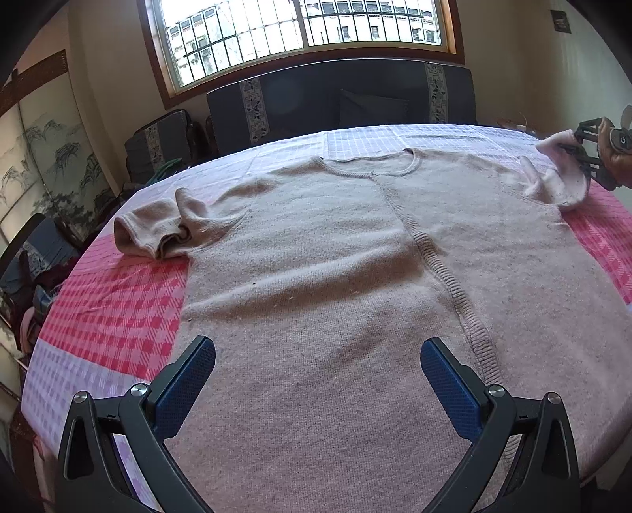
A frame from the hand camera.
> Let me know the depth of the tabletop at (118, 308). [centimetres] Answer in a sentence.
The tabletop at (118, 308) is at a depth of 22.8 cm.
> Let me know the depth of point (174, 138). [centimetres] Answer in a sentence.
Point (174, 138) is at a depth of 116.5 cm.
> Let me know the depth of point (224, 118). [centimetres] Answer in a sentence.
Point (224, 118) is at a depth of 113.0 cm.
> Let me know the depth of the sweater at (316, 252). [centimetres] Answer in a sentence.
The sweater at (316, 252) is at a depth of 22.1 cm.
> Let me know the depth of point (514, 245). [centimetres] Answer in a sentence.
Point (514, 245) is at a depth of 18.5 cm.
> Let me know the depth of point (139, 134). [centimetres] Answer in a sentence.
Point (139, 134) is at a depth of 111.9 cm.
